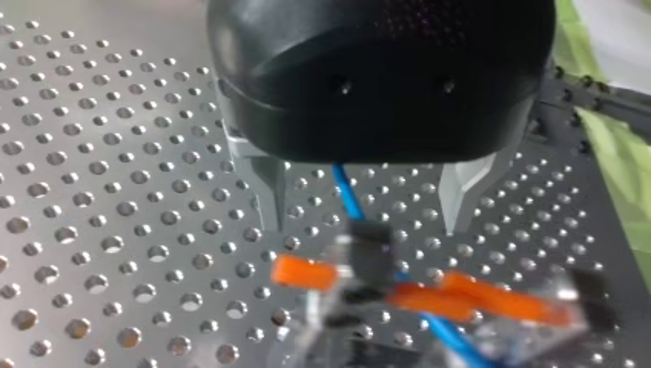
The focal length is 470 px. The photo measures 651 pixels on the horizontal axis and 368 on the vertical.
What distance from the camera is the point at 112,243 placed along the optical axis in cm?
21.6

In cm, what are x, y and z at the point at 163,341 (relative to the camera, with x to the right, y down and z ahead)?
(-7.0, 5.9, 19.5)

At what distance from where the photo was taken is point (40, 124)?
23.8cm

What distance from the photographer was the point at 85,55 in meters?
0.273

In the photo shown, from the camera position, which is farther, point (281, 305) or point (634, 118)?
point (634, 118)

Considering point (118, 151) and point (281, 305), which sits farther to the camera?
point (118, 151)

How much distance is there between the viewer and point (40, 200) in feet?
0.707

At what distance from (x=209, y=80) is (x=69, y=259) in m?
0.137

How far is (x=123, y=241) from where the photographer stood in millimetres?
215

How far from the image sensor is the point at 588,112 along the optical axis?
38.3 centimetres

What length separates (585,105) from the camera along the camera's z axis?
1.290 feet

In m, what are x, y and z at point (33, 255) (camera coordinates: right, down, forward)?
(-0.128, 0.024, 0.201)

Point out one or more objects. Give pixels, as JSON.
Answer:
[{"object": "orange-tabbed clip", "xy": [418, 299]}]

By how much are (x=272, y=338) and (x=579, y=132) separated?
11.58 inches

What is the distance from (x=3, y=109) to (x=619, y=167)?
1.309 ft

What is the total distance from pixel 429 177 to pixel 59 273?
0.206 m

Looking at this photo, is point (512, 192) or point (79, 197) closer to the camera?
point (79, 197)

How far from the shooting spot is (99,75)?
0.879ft
